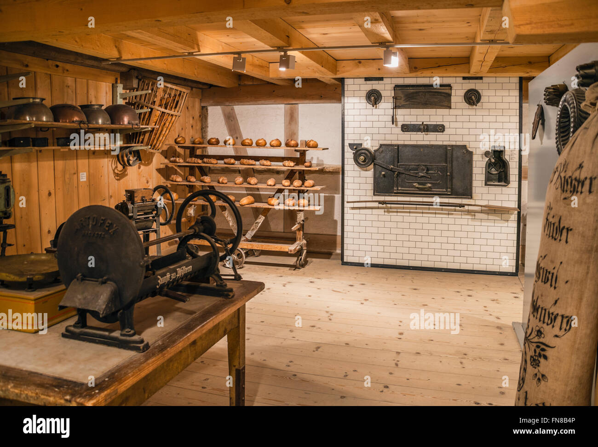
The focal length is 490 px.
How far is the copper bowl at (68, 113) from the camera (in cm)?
453.5
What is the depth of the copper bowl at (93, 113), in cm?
494.1
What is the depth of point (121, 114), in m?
5.312
